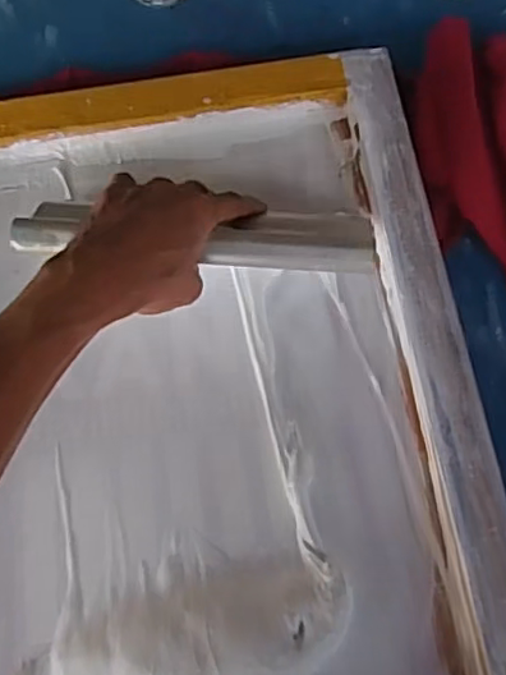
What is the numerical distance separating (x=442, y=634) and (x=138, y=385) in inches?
11.19

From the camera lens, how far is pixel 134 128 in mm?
629

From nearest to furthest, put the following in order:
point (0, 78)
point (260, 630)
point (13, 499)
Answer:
point (260, 630) < point (13, 499) < point (0, 78)

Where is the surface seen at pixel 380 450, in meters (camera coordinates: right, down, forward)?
(0.096, 0.083, 0.546)

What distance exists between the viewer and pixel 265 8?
695 millimetres

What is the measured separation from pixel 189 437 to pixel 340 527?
130 mm

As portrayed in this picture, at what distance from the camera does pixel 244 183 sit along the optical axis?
0.607 metres

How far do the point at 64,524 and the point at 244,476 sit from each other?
0.136m

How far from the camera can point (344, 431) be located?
551mm

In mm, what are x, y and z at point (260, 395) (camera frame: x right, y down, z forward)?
(6, 43, 557)

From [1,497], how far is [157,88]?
0.361 meters

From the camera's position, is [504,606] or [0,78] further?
[0,78]

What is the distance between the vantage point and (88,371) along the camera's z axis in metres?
0.577

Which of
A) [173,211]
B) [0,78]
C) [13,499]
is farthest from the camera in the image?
[0,78]

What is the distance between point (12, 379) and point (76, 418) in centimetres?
20.0

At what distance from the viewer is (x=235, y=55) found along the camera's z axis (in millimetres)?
665

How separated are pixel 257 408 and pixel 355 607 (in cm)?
15.6

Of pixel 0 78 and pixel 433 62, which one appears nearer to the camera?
pixel 433 62

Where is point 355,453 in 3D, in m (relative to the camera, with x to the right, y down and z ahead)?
(0.078, 0.085, 0.546)

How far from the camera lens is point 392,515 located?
530 millimetres

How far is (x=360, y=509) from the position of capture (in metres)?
0.533

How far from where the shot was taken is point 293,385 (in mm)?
564

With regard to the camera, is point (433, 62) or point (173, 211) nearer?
point (173, 211)
